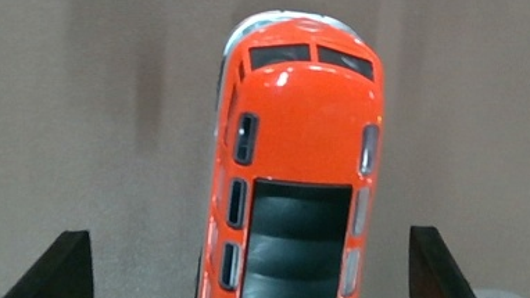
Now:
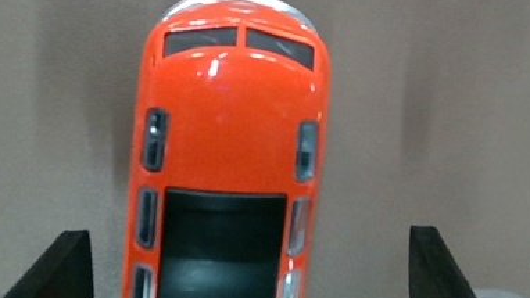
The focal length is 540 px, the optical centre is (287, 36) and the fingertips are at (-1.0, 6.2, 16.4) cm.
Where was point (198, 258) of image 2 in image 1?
[277, 237]
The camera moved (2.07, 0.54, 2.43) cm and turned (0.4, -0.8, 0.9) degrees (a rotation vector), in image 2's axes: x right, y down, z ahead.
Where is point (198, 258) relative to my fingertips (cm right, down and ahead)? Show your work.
Same point in image 1: (277, 237)
Lens distortion: small
With the camera's turn undone = (277, 237) rotated by (-0.4, 0.8, -0.9) degrees = (288, 241)
Disparity in x = 288 − 198 = 90 px
Pixels from centre = 288 − 287 = 1 px
Depth = (focal length × move right − pixels from centre × move ahead) ÷ disparity = (540 × 2.07 − 1 × 2.43) ÷ 90 = (1117.8 − 2.43) ÷ 90 = 1115.37 ÷ 90 = 12.4 cm
Right of the camera = (x − centre x) × depth ÷ focal length = (198 − 287) × 12.4 ÷ 540 = -2.0 cm
Down from the camera = (y − centre y) × depth ÷ focal length = (258 − 36) × 12.4 ÷ 540 = 5.1 cm
Offset = (right, down, depth) − fingertips = (-2.0, 5.1, 12.4) − (-1.0, 6.2, 16.4) = (-1.0, -1.1, -4.0) cm
Would the fingertips close on that exact spot? maybe
